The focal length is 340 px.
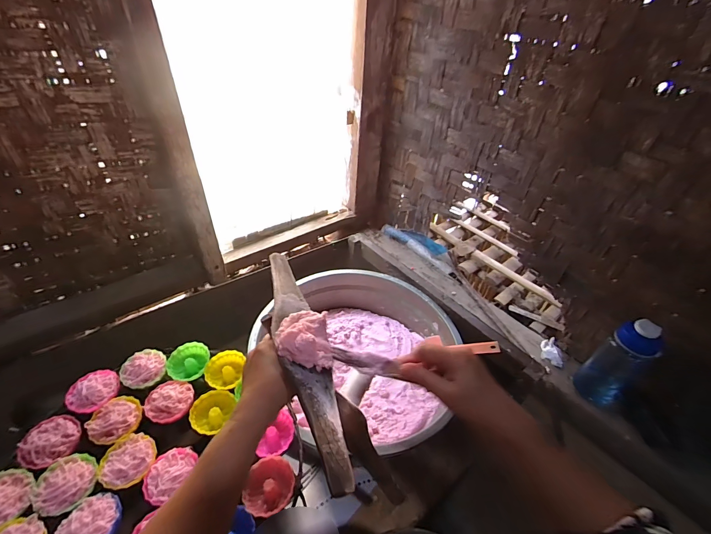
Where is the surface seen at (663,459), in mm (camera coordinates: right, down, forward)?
(537, 336, 587)

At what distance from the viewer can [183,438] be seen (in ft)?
1.524

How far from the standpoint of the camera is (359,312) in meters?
0.841

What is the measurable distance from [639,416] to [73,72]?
1144 mm

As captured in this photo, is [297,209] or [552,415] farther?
[297,209]

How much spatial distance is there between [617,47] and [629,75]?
0.149ft

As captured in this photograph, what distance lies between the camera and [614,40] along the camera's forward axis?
506 millimetres

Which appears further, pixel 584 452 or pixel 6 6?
pixel 584 452

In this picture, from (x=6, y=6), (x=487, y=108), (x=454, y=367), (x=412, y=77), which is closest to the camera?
(x=454, y=367)

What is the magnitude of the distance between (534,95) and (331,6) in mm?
462

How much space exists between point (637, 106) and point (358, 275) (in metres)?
0.591

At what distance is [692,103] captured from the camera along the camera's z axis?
46.9 cm

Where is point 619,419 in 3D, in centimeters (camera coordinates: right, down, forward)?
(49.6, 28.6, 63.2)

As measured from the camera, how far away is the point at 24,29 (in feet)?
1.619

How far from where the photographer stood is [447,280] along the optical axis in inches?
36.50

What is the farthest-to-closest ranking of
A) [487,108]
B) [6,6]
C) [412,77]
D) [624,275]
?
[412,77], [487,108], [624,275], [6,6]

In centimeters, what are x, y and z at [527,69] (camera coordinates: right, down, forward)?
(31.6, -36.2, 61.9)

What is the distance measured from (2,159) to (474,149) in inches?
34.90

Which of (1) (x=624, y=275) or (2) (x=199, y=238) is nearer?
(1) (x=624, y=275)

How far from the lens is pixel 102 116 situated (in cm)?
59.7

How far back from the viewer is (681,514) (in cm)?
57.2

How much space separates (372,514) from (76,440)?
0.462 metres

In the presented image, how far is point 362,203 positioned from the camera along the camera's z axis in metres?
1.028
